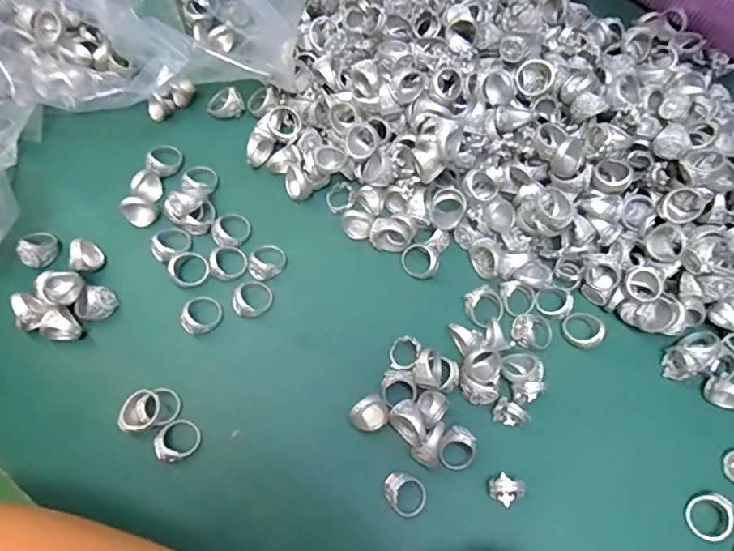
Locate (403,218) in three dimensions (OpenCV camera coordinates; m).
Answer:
(0.027, -0.042, 0.400)

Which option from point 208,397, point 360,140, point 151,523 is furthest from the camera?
point 360,140

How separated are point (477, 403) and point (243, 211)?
22.7 centimetres

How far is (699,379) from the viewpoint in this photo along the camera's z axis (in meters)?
0.378

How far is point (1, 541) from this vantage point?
25.4 cm

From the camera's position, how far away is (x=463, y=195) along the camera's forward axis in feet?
1.328

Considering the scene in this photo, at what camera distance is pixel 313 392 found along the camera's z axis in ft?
1.220

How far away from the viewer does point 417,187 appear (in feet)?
1.325

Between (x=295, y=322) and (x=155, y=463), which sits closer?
(x=155, y=463)

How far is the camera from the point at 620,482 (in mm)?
359

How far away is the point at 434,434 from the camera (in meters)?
0.342

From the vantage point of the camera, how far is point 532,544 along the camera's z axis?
1.123ft

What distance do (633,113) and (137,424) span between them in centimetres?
39.3

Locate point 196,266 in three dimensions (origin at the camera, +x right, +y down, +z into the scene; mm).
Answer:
(-126, -6, 400)

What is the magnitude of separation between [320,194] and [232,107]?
107mm

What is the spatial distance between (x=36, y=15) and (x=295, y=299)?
12.38 inches

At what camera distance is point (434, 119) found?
15.44 inches

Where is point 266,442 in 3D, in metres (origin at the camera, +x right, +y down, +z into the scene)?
(-0.067, 0.111, 0.356)

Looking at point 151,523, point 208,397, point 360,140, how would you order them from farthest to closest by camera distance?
point 360,140 → point 208,397 → point 151,523

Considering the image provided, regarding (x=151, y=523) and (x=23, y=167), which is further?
(x=23, y=167)

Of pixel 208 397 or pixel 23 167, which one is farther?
pixel 23 167

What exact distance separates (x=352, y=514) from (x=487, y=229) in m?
0.219

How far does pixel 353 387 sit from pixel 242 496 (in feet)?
0.322
